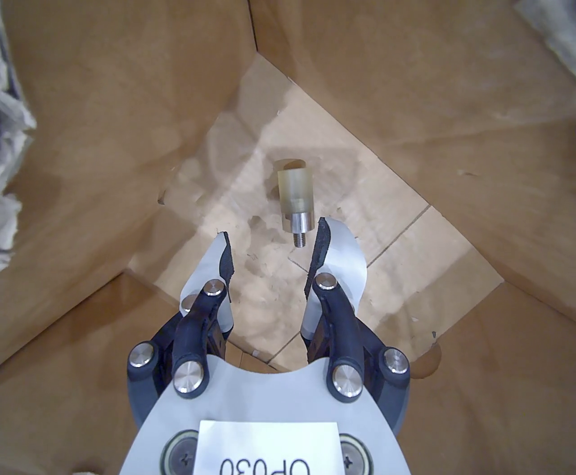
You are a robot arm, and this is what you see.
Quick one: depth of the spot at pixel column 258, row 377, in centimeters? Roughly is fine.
The spot at pixel column 258, row 377 is at a depth of 9 cm.
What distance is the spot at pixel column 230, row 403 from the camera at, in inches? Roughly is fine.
The spot at pixel column 230, row 403 lies at roughly 3 in from the camera.
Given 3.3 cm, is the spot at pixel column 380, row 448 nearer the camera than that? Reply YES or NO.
NO
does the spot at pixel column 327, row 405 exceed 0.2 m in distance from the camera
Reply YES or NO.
NO
